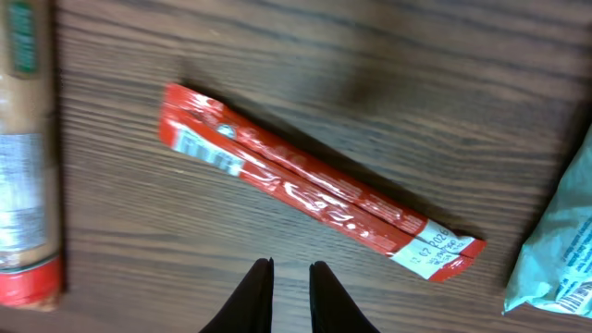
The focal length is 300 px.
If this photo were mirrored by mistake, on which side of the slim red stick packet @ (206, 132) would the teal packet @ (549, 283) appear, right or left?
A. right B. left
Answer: B. left
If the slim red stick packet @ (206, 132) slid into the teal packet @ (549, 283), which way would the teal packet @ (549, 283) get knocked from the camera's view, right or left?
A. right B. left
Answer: A. right
